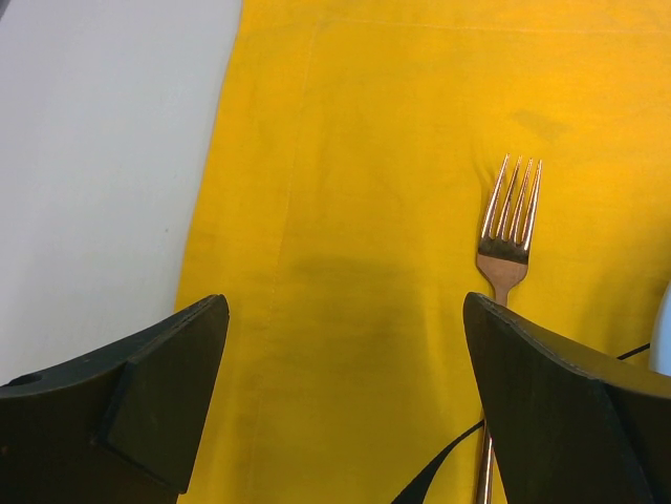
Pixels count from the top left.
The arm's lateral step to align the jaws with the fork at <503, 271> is 7 centimetres to the right.
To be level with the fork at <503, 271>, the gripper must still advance 3 centimetres.
